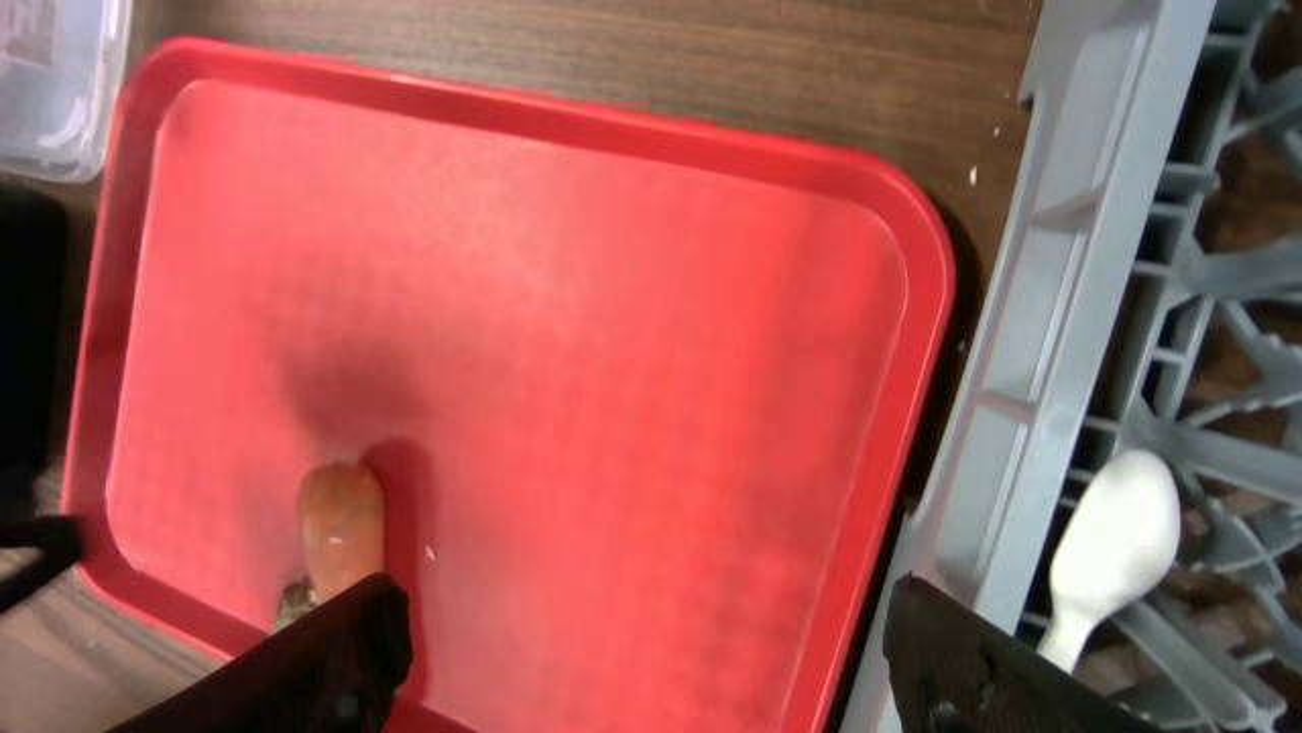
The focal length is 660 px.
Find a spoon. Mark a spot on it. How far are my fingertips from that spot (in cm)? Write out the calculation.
Where the fingertips would meet: at (643, 607), depth: about 9.5 cm
Spoon: at (1113, 556), depth: about 18.4 cm
Ahead = object depth - fingertip depth = 18.4 - 9.5 = 8.9 cm
Right of the fingertips: about 13.2 cm
Down from the fingertips: about 1.9 cm
Straight-line distance = sqrt(ahead^2 + right^2 + down^2) = sqrt(8.9^2 + 13.2^2 + 1.9^2) = 16.0 cm
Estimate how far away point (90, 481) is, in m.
0.362
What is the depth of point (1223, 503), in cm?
21.7
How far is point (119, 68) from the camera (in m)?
0.344
